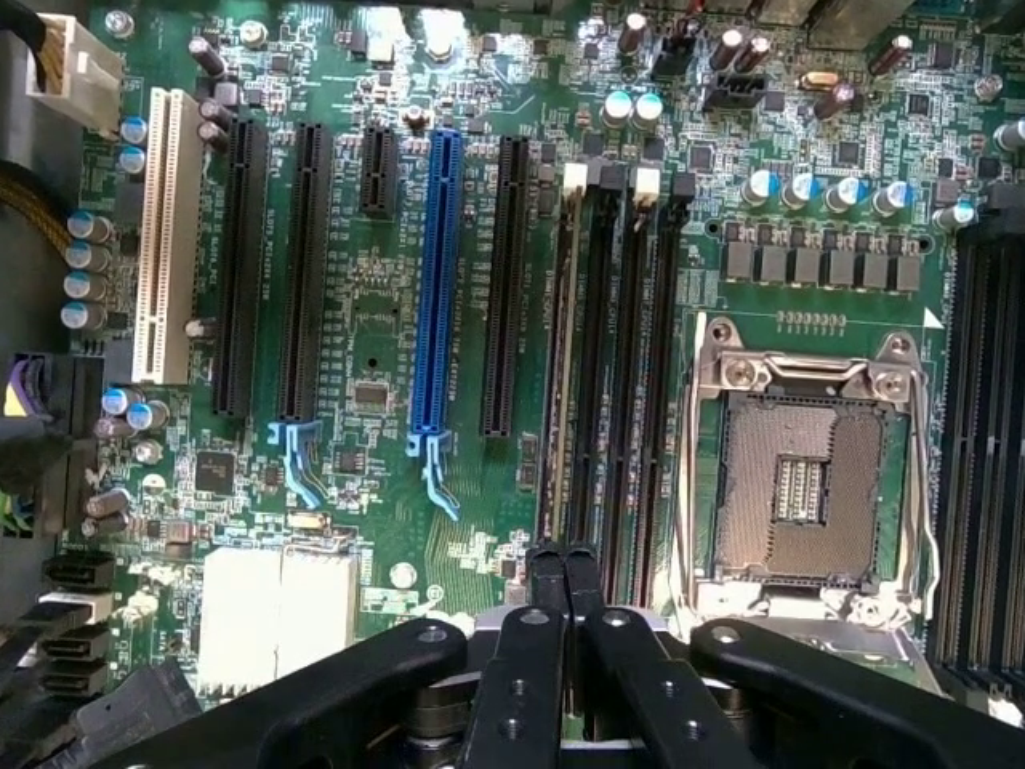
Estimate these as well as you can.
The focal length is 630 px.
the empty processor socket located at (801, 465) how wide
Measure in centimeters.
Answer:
Maybe 4.9 centimetres.
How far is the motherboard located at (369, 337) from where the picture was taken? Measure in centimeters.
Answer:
Its depth is about 19.7 centimetres.
